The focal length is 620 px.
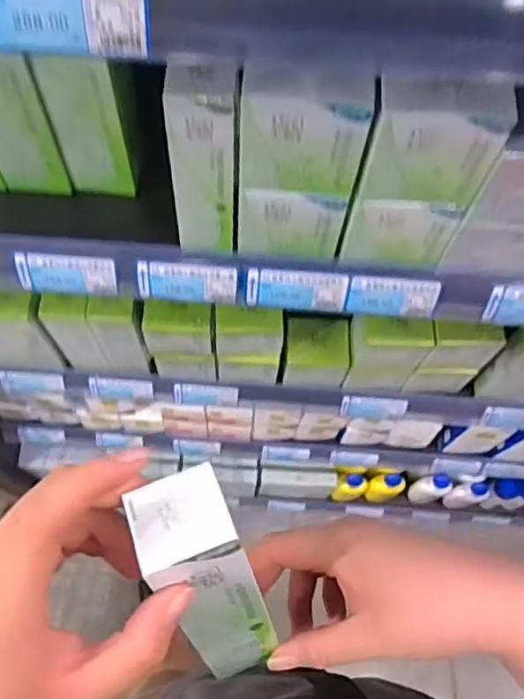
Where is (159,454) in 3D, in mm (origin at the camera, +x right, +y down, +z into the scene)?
(-195, 199, 1152)

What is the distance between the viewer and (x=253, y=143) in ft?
1.285

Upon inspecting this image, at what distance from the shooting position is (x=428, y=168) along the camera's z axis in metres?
0.403

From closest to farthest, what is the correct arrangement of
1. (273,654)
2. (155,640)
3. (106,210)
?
(155,640) → (273,654) → (106,210)

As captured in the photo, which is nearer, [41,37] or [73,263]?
[41,37]

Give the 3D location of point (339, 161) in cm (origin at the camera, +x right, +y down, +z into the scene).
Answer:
(4.8, -11.7, 40.2)

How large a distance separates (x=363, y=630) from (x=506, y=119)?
0.966 ft

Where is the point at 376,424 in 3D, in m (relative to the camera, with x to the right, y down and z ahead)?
(0.178, 0.118, 0.967)

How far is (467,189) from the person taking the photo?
0.418 m

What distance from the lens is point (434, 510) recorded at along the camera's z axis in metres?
1.375

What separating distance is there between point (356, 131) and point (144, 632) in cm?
29.6

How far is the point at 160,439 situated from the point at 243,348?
42.5 cm

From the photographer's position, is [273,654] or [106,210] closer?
[273,654]

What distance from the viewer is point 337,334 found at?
0.726 meters

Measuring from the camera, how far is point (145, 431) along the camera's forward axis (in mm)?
1019

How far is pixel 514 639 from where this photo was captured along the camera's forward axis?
0.990ft

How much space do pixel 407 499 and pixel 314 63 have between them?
1104 millimetres

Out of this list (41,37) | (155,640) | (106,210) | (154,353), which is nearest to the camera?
(155,640)

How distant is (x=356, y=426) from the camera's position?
38.92 inches

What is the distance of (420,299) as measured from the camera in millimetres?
517

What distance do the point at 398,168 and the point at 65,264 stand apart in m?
0.270

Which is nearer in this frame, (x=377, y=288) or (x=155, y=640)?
(x=155, y=640)

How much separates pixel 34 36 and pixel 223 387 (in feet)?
1.709
